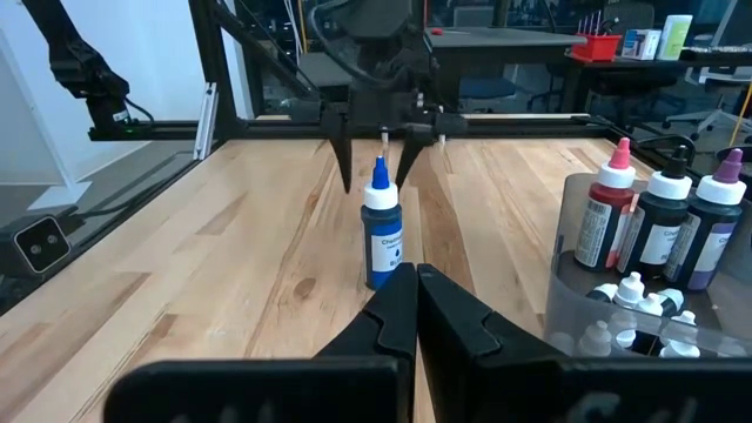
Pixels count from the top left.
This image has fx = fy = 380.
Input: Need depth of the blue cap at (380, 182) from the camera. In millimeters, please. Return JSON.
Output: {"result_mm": 303}
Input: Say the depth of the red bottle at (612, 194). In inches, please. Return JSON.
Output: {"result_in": 12.6}
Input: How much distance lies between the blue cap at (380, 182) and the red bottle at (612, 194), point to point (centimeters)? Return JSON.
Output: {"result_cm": 19.7}
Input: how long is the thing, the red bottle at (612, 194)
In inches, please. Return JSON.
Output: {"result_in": 4.8}
